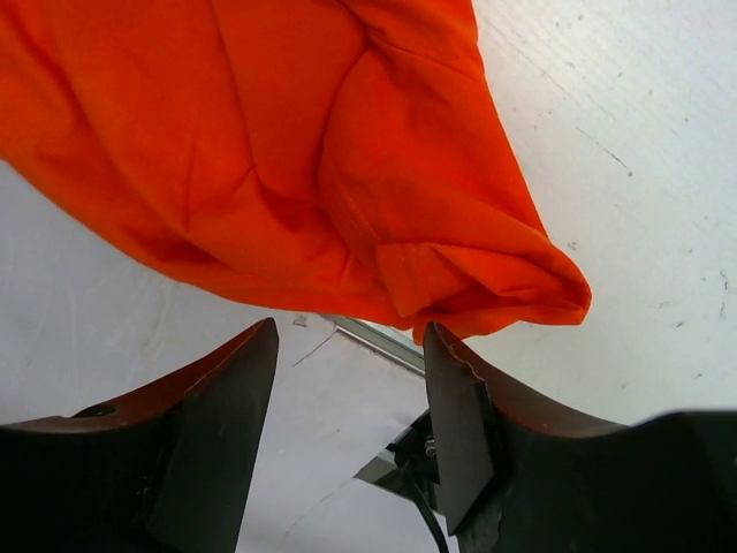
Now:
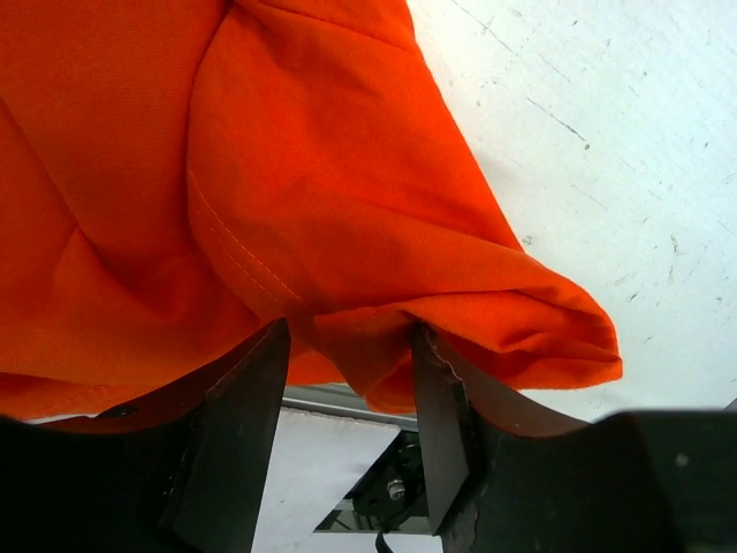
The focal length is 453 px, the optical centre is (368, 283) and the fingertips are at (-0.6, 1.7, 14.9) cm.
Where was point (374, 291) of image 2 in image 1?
[423, 234]
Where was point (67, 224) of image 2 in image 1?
[249, 164]
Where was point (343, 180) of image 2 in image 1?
[420, 160]
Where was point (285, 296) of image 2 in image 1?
[365, 230]
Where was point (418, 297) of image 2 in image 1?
[448, 244]
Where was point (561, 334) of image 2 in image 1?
[548, 291]
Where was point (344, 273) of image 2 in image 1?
[404, 219]
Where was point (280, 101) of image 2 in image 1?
[388, 104]
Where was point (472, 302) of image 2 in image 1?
[487, 256]
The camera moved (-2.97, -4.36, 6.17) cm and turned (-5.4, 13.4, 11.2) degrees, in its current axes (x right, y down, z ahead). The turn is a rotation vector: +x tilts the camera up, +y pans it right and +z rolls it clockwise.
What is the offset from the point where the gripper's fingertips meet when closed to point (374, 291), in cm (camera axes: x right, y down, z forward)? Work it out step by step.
In image 1: (423, 234)
Lens distortion: small
Without the rotation = (423, 234) rotated by (5.4, -13.4, -11.2) degrees = (302, 191)
Parallax in y = 191 − 291 = -100 px
Pixels from centre = 191 − 283 = -92 px
Depth = (focal length × move down − pixels from centre × move ahead) ÷ parallax = (453 × (-4.36) − (-92) × 6.17) ÷ (-100) = (-1975.08 − (-567.64)) ÷ (-100) = -1407.44 ÷ (-100) = 14.1 cm
Right of the camera = (x − centre x) × depth ÷ focal length = (374 − 368) × 14.1 ÷ 453 = 0.2 cm
Down from the camera = (y − centre y) × depth ÷ focal length = (291 − 283) × 14.1 ÷ 453 = 0.2 cm
Offset = (right, down, depth) − fingertips = (0.2, 0.2, 14.1) − (-0.6, 1.7, 14.9) = (0.8, -1.5, -0.8) cm
Between the fingers? maybe
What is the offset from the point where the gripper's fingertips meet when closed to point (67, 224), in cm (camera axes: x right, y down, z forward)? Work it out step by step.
In image 1: (249, 164)
Lens distortion: small
Without the rotation = (249, 164) rotated by (5.4, -13.4, -11.2) degrees = (91, 142)
Parallax in y = 142 − 224 = -82 px
Pixels from centre = 142 − 283 = -141 px
Depth = (focal length × move down − pixels from centre × move ahead) ÷ parallax = (453 × (-4.36) − (-141) × 6.17) ÷ (-82) = (-1975.08 − (-869.97)) ÷ (-82) = -1105.11 ÷ (-82) = 13.5 cm
Right of the camera = (x − centre x) × depth ÷ focal length = (67 − 368) × 13.5 ÷ 453 = -9.0 cm
Down from the camera = (y − centre y) × depth ÷ focal length = (224 − 283) × 13.5 ÷ 453 = -1.8 cm
Offset = (right, down, depth) − fingertips = (-9.0, -1.8, 13.5) − (-0.6, 1.7, 14.9) = (-8.4, -3.5, -1.4) cm
Between the fingers? no
